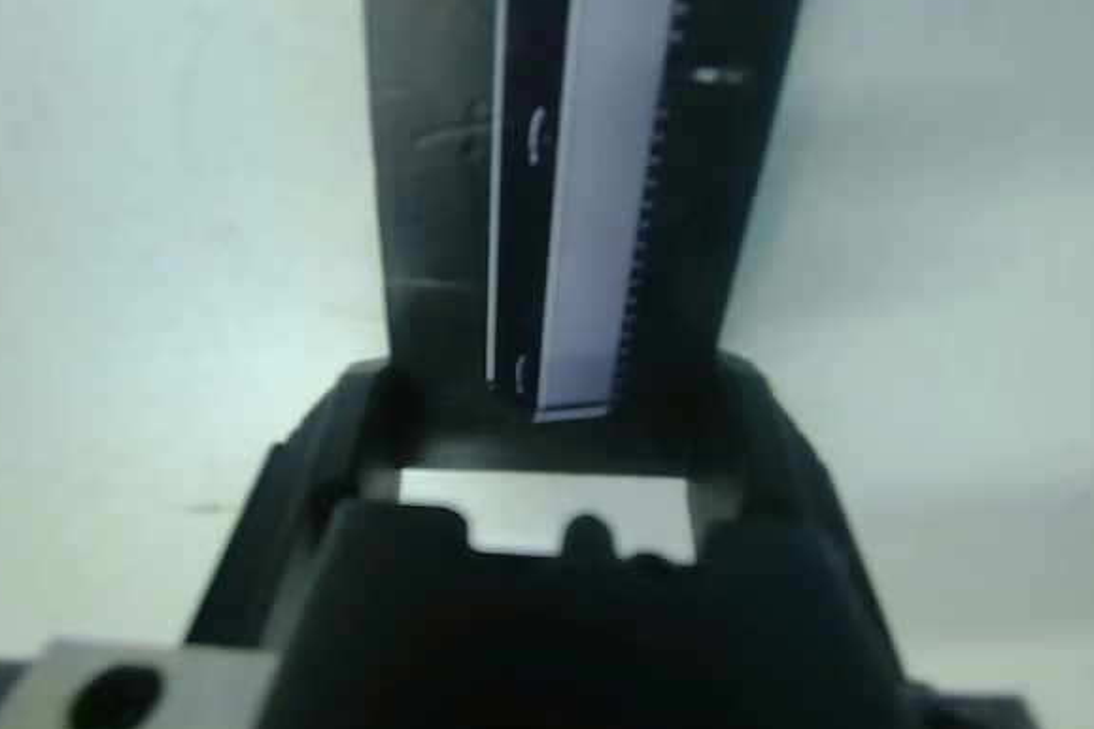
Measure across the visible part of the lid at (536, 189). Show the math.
Physical size ≈ 5.4 cm
Edges: (378, 189), (754, 189)
Size in the image = 754 - 378 = 376 px
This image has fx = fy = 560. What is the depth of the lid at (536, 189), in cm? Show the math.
Depth = focal length × physical size / size in the image = 560 × 5.4 / 376 = 8.0 cm
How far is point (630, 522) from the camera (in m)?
0.143
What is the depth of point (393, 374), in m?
0.095
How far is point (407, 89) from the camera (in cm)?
7.3
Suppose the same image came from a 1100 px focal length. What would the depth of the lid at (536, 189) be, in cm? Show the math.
Depth = focal length × physical size / size in the image = 1100 × 5.4 / 376 = 15.8 cm
